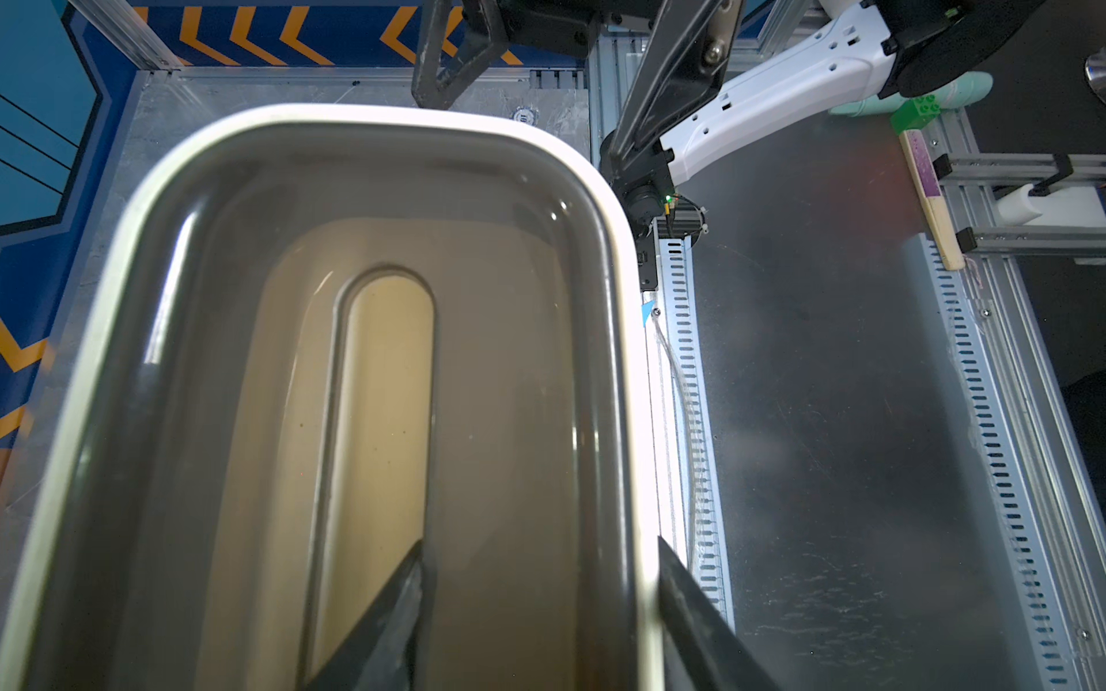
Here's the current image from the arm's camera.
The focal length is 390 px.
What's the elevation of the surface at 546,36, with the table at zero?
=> 33.1 cm
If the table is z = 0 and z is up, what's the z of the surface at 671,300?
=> 0.0 cm
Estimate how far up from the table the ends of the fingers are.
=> 38.7 cm
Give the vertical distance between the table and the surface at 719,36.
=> 36.6 cm
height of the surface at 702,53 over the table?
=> 36.3 cm
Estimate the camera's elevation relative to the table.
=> 49.3 cm
